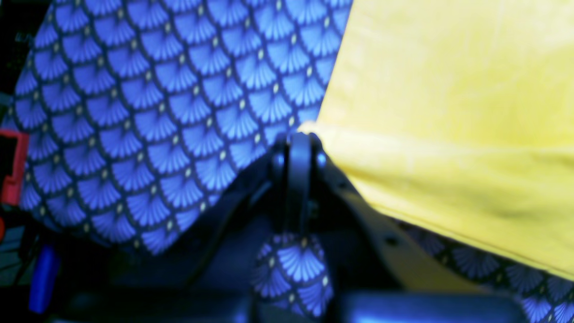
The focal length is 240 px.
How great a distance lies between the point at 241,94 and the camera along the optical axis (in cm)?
18.2

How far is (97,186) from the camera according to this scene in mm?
178

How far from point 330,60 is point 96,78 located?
18.1 cm

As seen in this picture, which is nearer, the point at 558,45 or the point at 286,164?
the point at 286,164

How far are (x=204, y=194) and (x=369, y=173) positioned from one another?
0.120 metres

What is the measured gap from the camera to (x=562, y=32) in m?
0.177

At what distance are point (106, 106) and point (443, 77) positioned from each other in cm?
25.4

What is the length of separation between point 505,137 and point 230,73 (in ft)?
0.677

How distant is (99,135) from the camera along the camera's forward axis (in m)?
0.182

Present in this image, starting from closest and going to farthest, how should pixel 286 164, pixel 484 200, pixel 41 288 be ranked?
pixel 286 164
pixel 484 200
pixel 41 288

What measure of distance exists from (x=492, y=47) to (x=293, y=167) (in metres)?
0.193

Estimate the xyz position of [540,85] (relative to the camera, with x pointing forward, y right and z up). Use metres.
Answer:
(0.176, 0.184, 0.058)

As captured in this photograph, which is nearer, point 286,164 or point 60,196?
point 286,164

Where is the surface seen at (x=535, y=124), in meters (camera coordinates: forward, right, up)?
(0.174, 0.177, 0.029)

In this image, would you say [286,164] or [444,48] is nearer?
[286,164]

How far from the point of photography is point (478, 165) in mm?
173

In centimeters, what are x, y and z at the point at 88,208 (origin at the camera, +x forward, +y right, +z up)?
(17.6, -14.9, -3.2)

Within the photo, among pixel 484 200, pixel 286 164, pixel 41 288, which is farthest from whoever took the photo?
pixel 41 288

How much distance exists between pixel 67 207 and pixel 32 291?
0.110 meters

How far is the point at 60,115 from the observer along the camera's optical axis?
18.4 centimetres

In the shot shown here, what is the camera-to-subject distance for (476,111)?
0.580 ft

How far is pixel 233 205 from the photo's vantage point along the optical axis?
76 millimetres

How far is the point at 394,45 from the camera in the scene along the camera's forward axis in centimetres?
18.3
